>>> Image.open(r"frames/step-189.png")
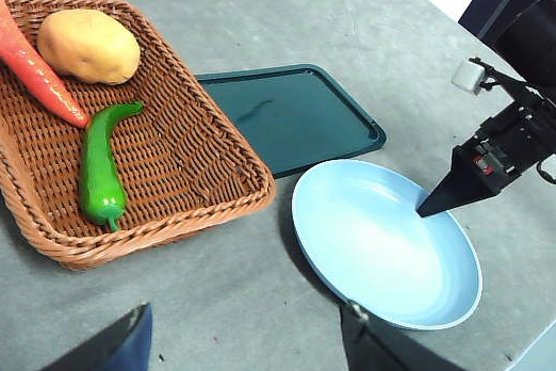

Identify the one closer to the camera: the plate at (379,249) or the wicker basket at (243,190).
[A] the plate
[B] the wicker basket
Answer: B
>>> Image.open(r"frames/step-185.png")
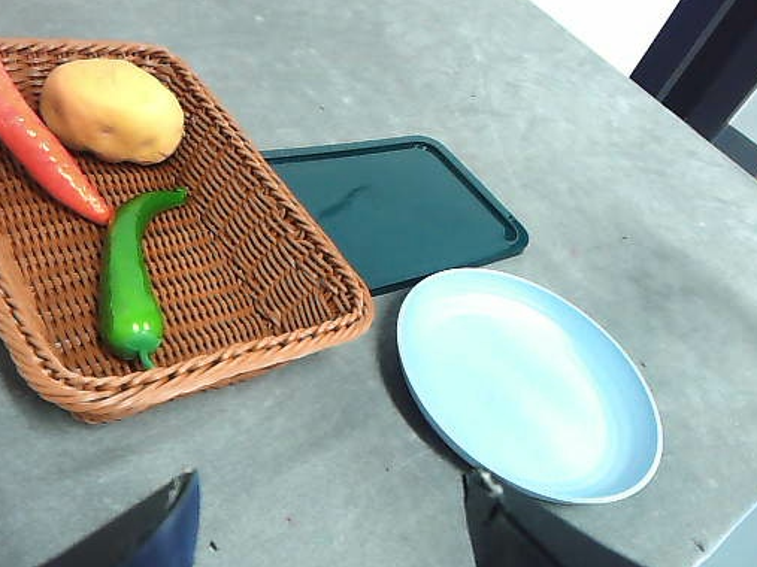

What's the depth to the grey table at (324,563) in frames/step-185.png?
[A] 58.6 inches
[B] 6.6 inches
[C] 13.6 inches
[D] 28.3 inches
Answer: C
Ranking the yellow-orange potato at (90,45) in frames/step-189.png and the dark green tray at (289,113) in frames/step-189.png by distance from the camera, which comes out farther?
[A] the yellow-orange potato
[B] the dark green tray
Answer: B
